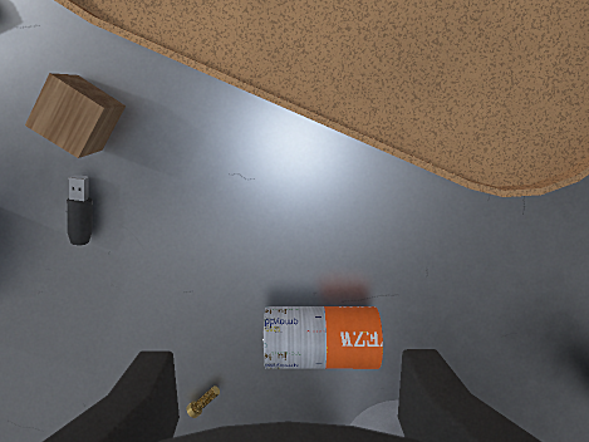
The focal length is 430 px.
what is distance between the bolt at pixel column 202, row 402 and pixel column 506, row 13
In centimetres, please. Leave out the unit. 26
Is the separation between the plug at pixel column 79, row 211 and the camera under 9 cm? No
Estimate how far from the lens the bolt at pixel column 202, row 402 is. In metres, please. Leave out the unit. 0.26
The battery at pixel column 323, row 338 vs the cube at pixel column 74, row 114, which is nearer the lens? cube
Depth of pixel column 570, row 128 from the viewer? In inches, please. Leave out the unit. 9
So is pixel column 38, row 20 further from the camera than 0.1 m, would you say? Yes
